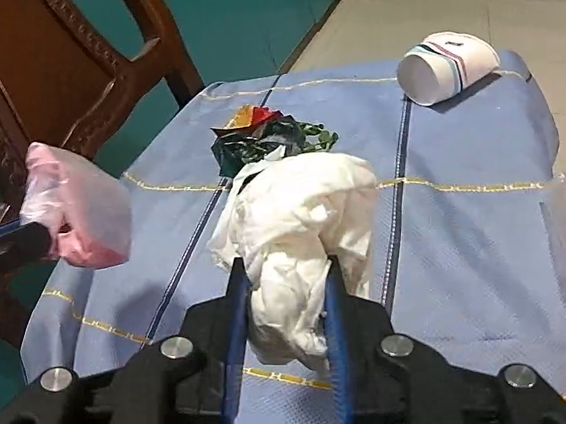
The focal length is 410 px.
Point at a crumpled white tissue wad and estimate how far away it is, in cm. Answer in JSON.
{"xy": [301, 241], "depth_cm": 11.5}
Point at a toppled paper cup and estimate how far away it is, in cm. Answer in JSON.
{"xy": [447, 66], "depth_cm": 34.0}
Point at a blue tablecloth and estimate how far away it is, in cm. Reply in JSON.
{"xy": [460, 267], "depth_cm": 24.1}
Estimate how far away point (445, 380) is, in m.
0.06
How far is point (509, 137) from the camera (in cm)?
30.7
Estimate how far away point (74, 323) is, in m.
0.28
